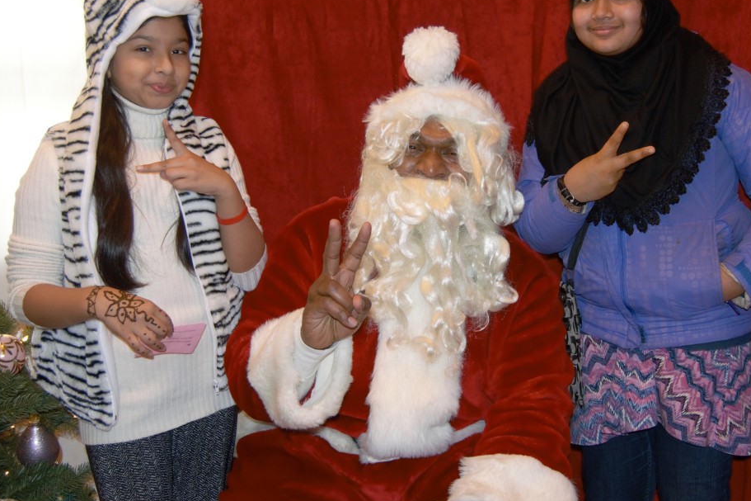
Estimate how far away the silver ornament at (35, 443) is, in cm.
231.4
